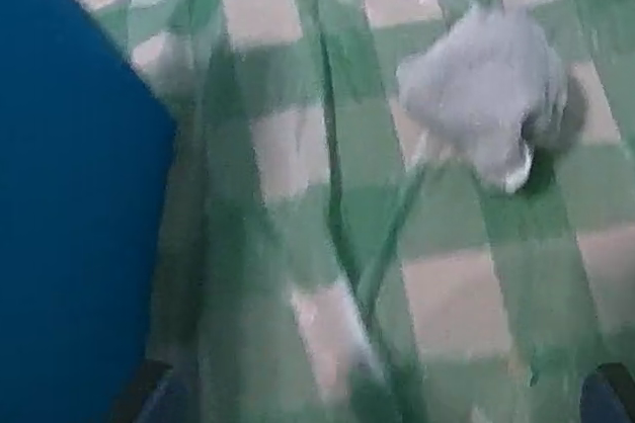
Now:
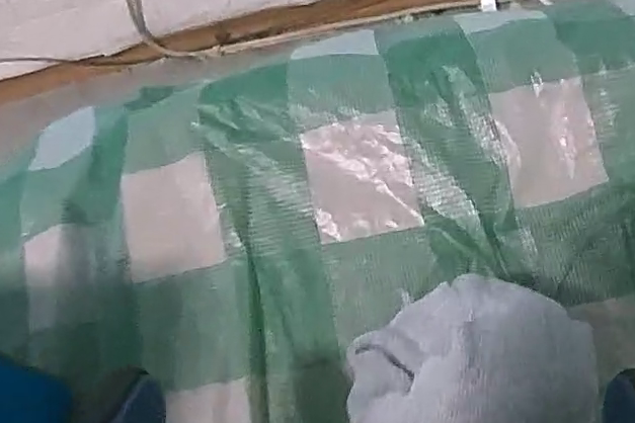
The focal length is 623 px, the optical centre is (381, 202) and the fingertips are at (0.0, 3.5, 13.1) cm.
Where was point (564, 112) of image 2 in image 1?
out of view
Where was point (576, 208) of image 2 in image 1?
[548, 9]
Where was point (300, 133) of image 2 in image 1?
out of view
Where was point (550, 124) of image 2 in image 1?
out of view
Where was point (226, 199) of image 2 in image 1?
[304, 3]
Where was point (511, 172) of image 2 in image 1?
out of view
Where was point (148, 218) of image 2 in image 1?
[244, 16]
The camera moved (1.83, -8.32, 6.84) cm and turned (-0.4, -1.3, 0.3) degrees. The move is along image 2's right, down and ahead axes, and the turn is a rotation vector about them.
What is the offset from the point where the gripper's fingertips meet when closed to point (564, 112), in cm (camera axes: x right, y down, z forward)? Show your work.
In image 1: out of view, so can't triangulate
Estimated depth ~ 17.7 cm
Right of the camera ~ 5.4 cm
Down from the camera ~ -2.6 cm
Offset = (right, down, depth) - fingertips = (5.4, -2.6, 17.7) - (0.0, 3.5, 13.1) = (5.4, -6.1, 4.6) cm
Would closing now pinch that exact spot? no
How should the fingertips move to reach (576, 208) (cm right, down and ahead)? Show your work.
In image 1: (548, 9)
Lens distortion: too large to triangulate
Estimated depth ~ 17.1 cm
Right of the camera ~ 5.6 cm
Down from the camera ~ 0.2 cm
Offset = (right, down, depth) - fingertips = (5.6, 0.2, 17.1) - (0.0, 3.5, 13.1) = (5.6, -3.3, 4.0) cm
Would closing now pinch that exact spot? no
